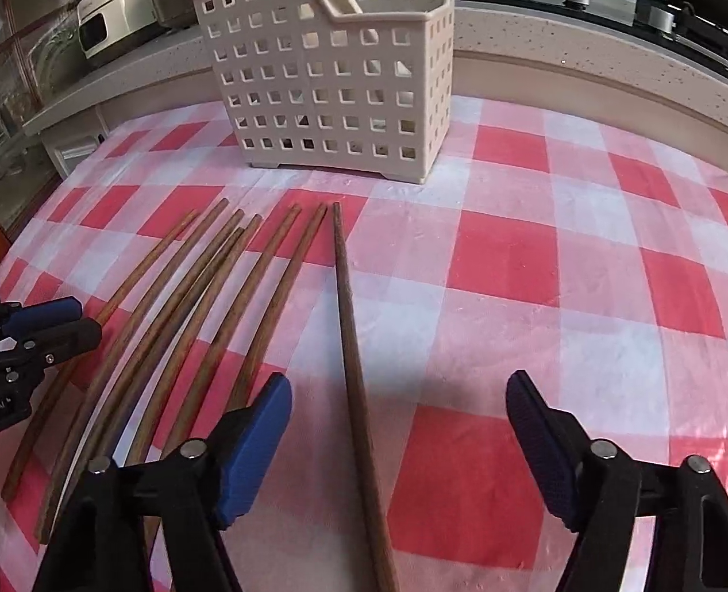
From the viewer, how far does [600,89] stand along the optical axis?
0.730 feet

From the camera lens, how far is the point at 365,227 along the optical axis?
0.640 feet

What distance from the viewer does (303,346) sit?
0.15 meters

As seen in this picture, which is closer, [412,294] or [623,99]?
[412,294]

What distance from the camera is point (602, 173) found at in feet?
0.68

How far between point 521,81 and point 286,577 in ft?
1.22

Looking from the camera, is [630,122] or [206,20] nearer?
[206,20]

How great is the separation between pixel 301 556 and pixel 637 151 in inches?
14.41

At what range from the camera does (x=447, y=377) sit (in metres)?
0.14

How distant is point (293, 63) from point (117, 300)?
17.9 centimetres

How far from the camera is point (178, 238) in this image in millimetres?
215

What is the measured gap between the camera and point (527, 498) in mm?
103

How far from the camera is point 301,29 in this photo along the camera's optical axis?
0.15 meters

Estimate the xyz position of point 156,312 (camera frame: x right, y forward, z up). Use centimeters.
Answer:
(-12.0, 17.8, -1.0)

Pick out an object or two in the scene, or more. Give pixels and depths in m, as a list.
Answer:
- tabletop [655,265]: 0.154 m
- holder [334,81]: 0.172 m

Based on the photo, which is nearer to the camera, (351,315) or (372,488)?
(372,488)

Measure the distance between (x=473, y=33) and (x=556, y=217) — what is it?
6.75 inches

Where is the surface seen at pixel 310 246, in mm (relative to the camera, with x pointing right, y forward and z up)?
(-29, 191, 27)
